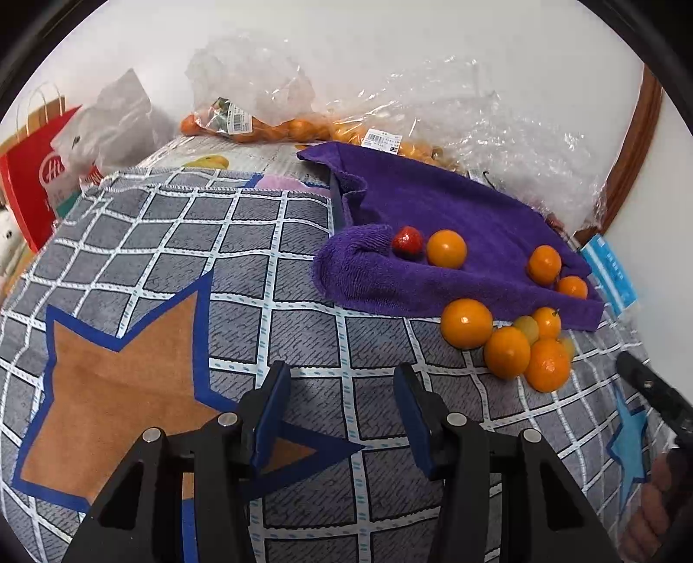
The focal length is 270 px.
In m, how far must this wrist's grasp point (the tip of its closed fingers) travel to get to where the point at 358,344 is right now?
0.019

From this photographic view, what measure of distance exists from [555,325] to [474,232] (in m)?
0.141

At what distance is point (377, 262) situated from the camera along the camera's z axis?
5.16 inches

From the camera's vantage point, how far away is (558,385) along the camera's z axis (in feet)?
0.441

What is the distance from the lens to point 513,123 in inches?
11.21

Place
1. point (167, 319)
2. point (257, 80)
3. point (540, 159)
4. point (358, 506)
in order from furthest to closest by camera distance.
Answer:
point (540, 159) → point (257, 80) → point (167, 319) → point (358, 506)

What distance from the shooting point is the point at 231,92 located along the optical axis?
0.717ft

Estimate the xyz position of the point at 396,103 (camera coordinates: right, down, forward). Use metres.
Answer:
(0.082, -0.303, 0.320)

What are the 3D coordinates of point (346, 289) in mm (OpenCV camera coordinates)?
(2, -6, 141)

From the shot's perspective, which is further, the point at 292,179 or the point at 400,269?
the point at 292,179

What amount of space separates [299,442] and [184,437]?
50 mm

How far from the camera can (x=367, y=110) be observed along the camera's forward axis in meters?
0.334

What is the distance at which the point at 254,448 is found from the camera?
0.216ft

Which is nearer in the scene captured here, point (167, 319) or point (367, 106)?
point (167, 319)

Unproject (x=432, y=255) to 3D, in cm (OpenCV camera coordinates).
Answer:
(6.6, -3.4, 18.5)

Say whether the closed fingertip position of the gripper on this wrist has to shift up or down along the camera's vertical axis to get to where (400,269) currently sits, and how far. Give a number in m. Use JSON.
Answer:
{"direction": "up", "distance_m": 0.051}

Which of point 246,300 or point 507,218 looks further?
point 507,218

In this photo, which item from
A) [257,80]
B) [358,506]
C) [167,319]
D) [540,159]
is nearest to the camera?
[358,506]

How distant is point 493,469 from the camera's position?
6.2 centimetres

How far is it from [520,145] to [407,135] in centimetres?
18.9

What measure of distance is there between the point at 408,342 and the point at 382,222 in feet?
0.380

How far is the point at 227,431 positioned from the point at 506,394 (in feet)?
0.524

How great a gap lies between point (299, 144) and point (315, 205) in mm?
178

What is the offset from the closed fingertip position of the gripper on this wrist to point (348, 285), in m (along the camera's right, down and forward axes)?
(0.003, -0.043, 0.008)

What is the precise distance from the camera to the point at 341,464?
9.8cm

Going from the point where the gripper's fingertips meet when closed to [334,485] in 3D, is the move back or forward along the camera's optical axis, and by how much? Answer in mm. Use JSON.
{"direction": "back", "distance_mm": 41}

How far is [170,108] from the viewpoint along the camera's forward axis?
1.107 feet
